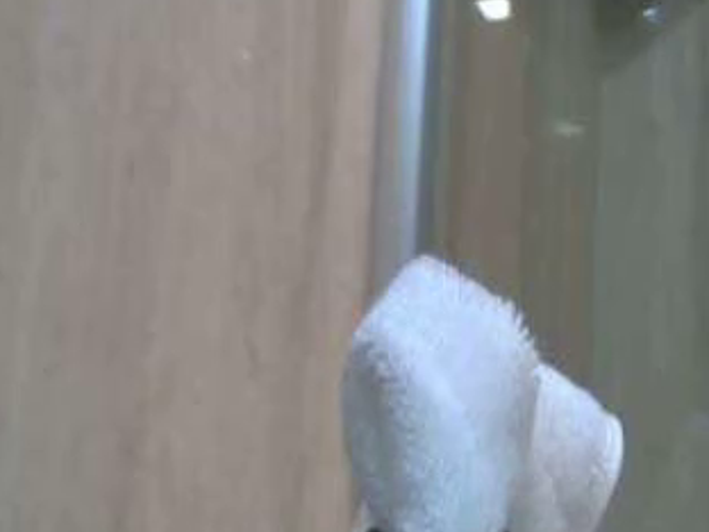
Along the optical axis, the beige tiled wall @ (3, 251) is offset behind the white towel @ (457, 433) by 184 mm.
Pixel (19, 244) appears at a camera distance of 369 mm.
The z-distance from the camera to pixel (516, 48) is 646 mm.
